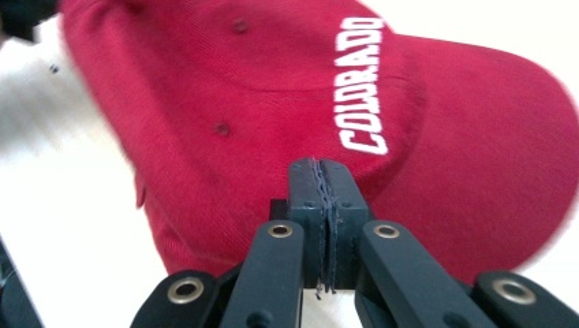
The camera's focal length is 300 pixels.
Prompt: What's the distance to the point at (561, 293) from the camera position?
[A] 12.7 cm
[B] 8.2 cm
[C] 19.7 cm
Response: [A]

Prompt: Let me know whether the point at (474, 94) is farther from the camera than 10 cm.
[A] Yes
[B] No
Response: [A]

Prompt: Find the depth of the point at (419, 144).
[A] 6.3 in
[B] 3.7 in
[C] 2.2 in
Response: [A]

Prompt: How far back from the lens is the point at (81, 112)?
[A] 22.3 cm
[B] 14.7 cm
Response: [A]

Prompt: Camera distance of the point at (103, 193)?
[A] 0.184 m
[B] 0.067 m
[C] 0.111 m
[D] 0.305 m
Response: [A]

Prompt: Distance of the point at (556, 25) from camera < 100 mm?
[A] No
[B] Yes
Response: [A]

